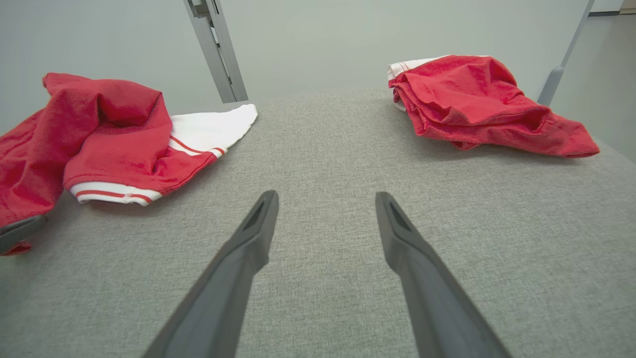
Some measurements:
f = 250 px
**Question:** Is the spot at 480,219 farther from the camera than the garment at 110,124?
**Answer:** No

**Question:** Which one is farther, camera-wise: the spot at 298,201 or the spot at 357,306?
**Answer:** The spot at 298,201

**Question:** Tell me the distance from the camera to the spot at 145,177.
**Answer:** 20.8 cm

**Question:** What's the distance to the spot at 516,264 from the camera position?
**Answer:** 15.4 cm

**Question:** Camera distance of the spot at 569,342?
**Answer:** 12.2 cm

